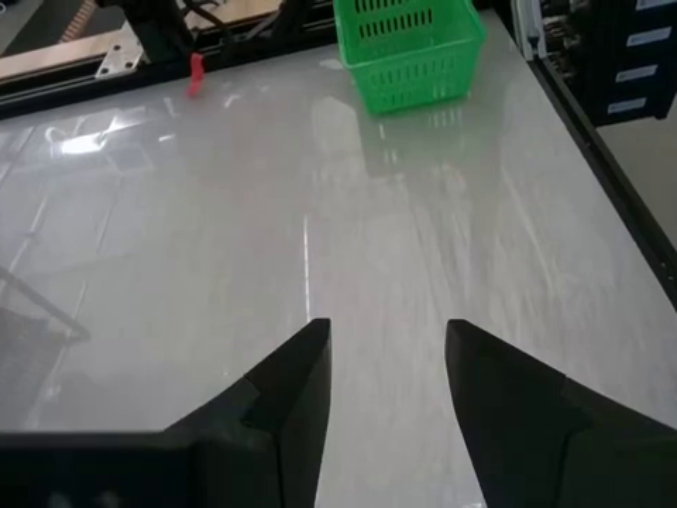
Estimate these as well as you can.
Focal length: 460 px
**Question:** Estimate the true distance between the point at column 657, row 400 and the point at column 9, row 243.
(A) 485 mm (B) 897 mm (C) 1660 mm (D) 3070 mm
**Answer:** (A)

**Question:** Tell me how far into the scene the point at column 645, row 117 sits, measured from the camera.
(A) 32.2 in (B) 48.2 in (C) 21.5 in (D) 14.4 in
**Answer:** (C)

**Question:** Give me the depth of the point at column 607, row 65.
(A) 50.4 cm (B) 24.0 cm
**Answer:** (A)

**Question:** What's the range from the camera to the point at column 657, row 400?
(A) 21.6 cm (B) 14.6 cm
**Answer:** (A)

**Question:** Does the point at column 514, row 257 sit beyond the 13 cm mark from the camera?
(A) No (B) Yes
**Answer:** (B)

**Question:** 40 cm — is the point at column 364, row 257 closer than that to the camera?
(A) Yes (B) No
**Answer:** (A)

